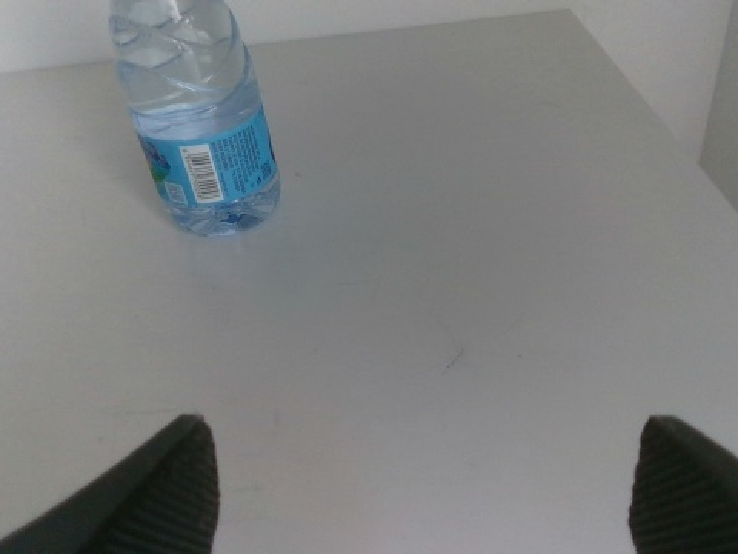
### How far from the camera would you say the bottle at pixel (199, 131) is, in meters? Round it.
0.34 meters

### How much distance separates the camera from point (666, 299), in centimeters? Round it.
31 centimeters

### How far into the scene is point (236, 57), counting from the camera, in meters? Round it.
0.35 meters

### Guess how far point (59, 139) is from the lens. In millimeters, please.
498 millimeters

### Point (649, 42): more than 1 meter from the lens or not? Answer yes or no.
no

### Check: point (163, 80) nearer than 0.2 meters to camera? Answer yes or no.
no

